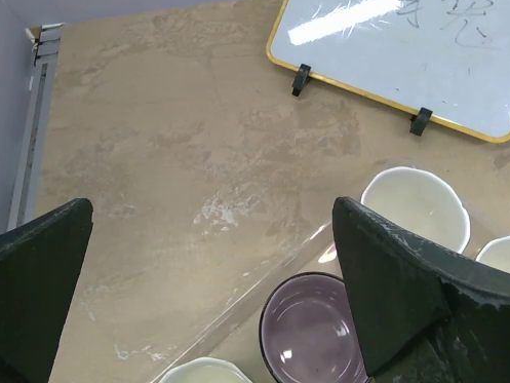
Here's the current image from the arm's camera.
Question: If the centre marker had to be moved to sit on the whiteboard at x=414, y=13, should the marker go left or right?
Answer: Right.

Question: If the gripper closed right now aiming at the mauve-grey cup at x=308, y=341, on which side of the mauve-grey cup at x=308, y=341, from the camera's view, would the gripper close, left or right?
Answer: Left.

